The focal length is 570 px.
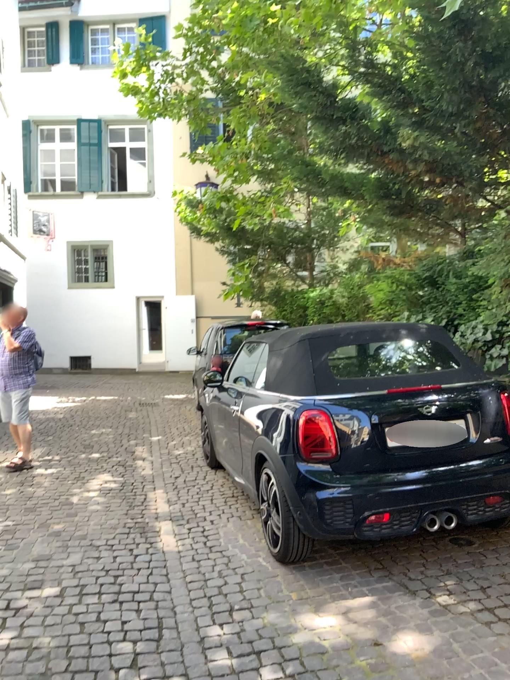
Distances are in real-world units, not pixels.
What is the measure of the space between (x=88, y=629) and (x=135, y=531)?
4.32 ft

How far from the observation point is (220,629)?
2.70 m

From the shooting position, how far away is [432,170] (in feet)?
15.9

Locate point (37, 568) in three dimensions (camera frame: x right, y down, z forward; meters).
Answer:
(-1.32, 1.39, 3.42)

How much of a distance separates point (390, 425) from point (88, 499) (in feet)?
8.99

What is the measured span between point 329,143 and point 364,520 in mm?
3288

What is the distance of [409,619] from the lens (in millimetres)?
2709

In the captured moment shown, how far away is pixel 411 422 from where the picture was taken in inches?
129

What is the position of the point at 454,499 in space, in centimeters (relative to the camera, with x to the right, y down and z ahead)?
(112, 91, 322)

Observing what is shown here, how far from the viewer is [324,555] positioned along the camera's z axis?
11.5ft

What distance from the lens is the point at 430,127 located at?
4688mm

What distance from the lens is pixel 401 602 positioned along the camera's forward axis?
2.86m

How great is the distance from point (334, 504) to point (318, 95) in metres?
3.57

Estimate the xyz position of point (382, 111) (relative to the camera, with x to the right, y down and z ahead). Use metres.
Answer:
(1.03, -1.85, 4.64)

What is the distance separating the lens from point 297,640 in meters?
2.58

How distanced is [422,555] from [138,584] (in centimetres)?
168

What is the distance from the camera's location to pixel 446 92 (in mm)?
4188

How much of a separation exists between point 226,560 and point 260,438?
79 cm
